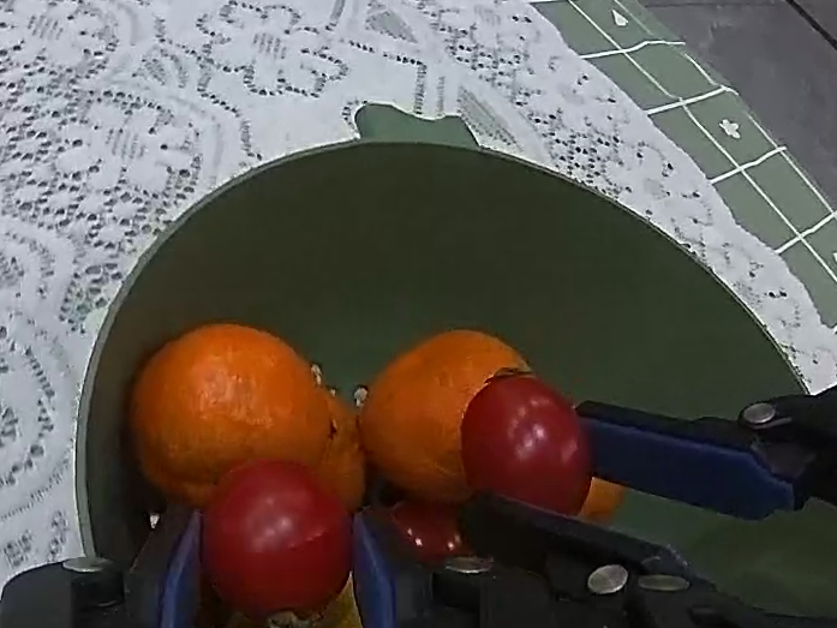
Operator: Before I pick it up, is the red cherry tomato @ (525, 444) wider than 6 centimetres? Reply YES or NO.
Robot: NO
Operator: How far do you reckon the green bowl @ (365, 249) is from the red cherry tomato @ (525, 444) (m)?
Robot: Best guess: 0.084 metres.
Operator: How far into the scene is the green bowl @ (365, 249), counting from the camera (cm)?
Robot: It's about 24.5 centimetres away.
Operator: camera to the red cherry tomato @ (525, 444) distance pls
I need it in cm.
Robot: About 18.0 centimetres.
